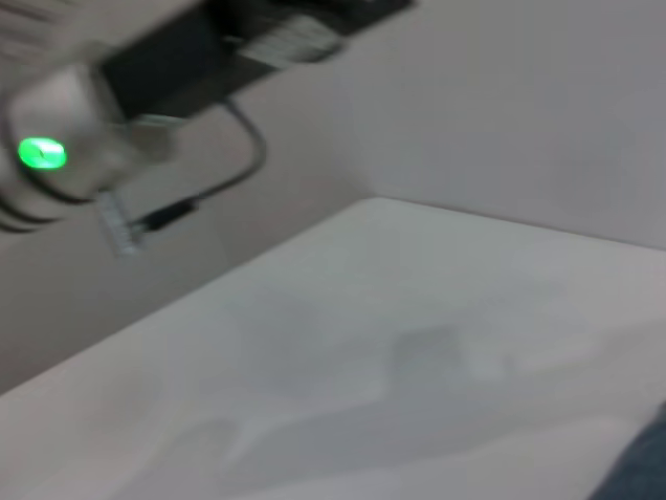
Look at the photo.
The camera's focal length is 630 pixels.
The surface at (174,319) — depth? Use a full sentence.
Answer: The surface at (174,319) lies at roughly 65.1 centimetres from the camera.
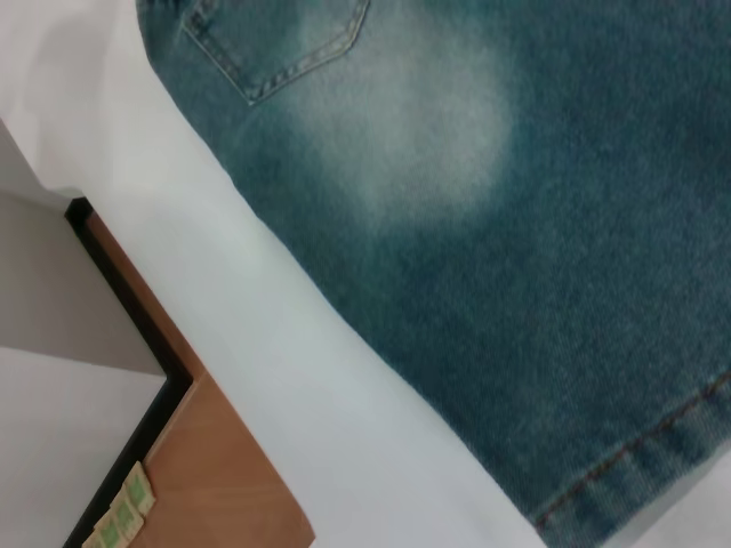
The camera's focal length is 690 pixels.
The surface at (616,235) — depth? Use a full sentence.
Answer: The surface at (616,235) lies at roughly 23.0 centimetres from the camera.
